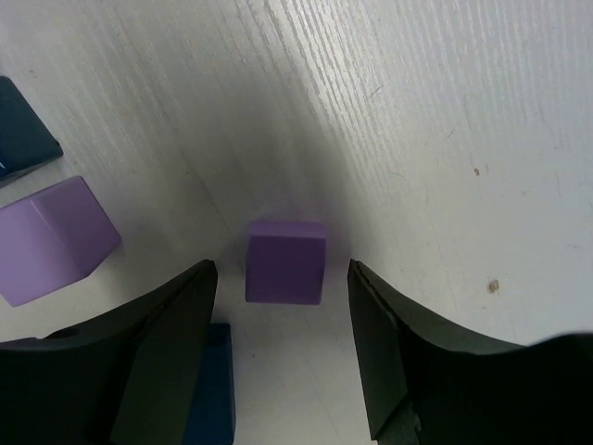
Prompt: A guess about which side of the purple block @ x=58, y=234 the purple cube @ x=284, y=250 is on turned out correct. Which side was guessed, left or right?
Response: right

Prompt: If a spotlight crossed the photo starting at the right edge, would it light the blue block @ x=28, y=144 before or after lighting the centre?
Response: after

Prompt: Should I tell a person facing the camera to turn to their right from the blue block @ x=28, y=144 to find the purple cube @ x=284, y=250?
Response: no

Prompt: Reading the photo as a north-up map, which of the purple cube @ x=284, y=250 or the blue block @ x=28, y=144 would you reach first when walking in from its northern edge?
Response: the blue block

Prompt: If this image were spun half a turn, would the gripper appear left of the purple block @ x=58, y=234?
Response: yes

